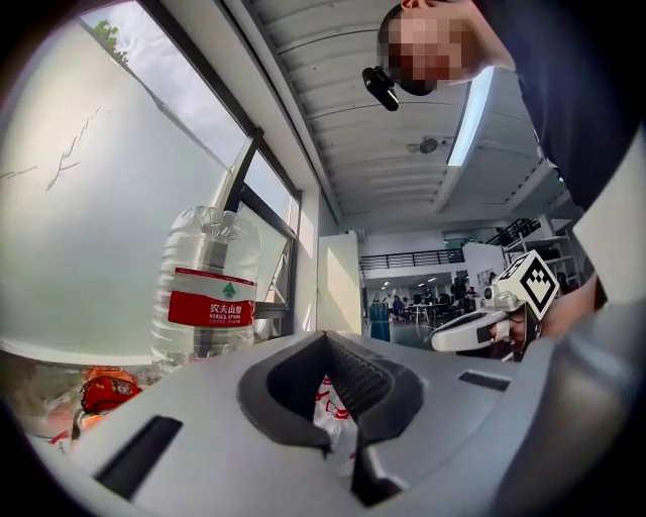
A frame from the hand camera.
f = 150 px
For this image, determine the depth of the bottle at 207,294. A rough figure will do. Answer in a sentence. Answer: Its depth is about 0.2m.
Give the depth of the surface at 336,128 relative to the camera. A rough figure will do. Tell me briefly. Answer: Roughly 1.4m from the viewpoint.
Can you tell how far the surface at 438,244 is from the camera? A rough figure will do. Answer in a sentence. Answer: It's about 3.7m away.
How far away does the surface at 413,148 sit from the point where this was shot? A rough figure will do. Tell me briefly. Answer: About 1.5m from the camera.
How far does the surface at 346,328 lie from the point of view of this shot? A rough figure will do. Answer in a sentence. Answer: Its depth is about 1.3m.
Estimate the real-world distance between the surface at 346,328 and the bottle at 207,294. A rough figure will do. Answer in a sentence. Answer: My estimate is 1.3m.
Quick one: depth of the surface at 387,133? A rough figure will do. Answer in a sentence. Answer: Its depth is about 1.4m.
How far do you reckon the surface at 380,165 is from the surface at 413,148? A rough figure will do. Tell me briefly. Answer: Best guess: 0.5m.
